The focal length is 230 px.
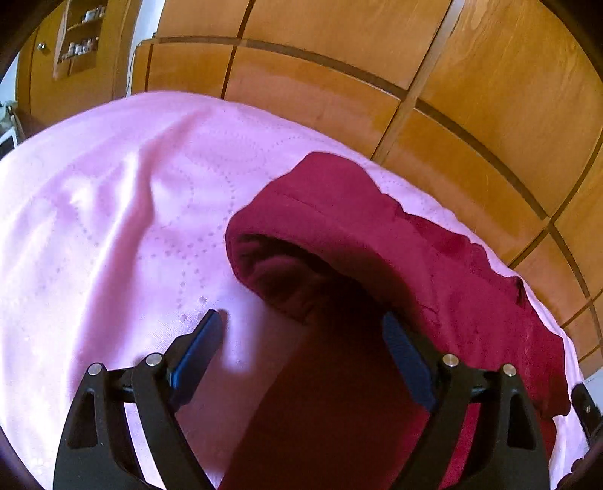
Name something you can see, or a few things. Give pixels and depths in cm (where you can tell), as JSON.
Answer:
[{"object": "small shelf", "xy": [79, 33]}, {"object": "pink bedspread", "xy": [112, 226]}, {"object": "dark red garment", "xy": [376, 264], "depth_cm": 9.2}, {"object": "wooden panelled headboard", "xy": [376, 75], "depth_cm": 27.9}]

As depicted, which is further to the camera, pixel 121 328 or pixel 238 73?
pixel 238 73

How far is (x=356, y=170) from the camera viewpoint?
0.530 ft

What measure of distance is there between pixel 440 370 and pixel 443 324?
0.266ft

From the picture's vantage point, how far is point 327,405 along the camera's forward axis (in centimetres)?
8.9

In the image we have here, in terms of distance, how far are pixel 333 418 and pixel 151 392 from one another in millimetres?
77

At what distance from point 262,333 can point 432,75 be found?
1.354 feet

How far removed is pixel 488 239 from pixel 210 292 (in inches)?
18.80

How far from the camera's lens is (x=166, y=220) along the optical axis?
0.454ft

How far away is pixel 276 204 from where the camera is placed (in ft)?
0.34

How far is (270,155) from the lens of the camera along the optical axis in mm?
231

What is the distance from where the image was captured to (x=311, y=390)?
9.4 cm

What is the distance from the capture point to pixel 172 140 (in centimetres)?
19.3

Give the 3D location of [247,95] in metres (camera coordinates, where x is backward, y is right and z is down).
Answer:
(-0.379, -0.108, -0.315)

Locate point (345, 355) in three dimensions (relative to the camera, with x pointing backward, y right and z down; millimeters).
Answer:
(-104, 22, 50)

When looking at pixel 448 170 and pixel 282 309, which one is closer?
pixel 282 309

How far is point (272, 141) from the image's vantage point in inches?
9.90

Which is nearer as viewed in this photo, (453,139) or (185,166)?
(185,166)
